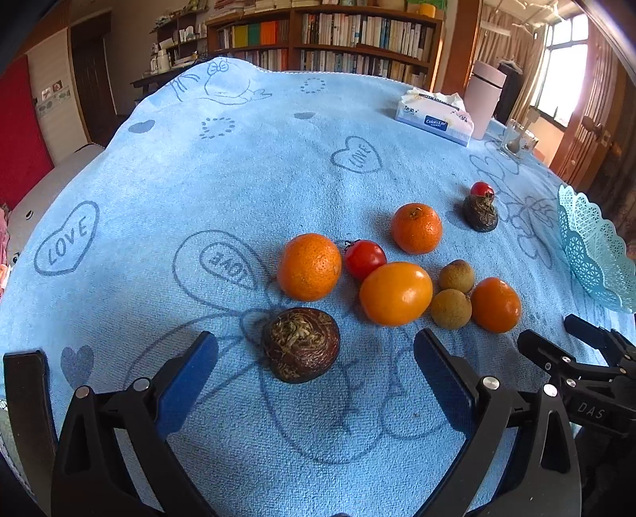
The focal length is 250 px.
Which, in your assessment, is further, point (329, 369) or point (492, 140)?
point (492, 140)

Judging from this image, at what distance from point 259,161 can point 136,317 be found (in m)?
0.185

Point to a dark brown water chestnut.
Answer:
[301,344]

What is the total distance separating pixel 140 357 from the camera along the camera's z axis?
0.355ft

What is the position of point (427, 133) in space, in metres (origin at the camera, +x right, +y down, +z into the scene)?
(0.174, -0.200, 0.313)

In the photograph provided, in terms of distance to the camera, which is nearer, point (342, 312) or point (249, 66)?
point (342, 312)

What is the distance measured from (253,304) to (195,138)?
0.765 feet

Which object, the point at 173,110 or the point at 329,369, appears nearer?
the point at 329,369

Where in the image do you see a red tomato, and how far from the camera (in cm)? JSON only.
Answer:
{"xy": [365, 259], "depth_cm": 14.5}

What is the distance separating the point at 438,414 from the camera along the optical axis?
0.339ft

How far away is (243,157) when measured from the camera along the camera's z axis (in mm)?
235

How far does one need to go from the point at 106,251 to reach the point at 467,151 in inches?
17.87

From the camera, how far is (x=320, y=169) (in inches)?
8.99

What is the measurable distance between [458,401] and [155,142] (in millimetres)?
324

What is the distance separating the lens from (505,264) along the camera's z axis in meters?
0.175

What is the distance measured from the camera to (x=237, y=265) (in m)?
0.157

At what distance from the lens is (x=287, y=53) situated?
1.105 metres

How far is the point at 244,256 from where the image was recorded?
16.2 cm

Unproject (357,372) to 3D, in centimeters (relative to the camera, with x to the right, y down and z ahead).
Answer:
(2.2, 5.8, 11.8)
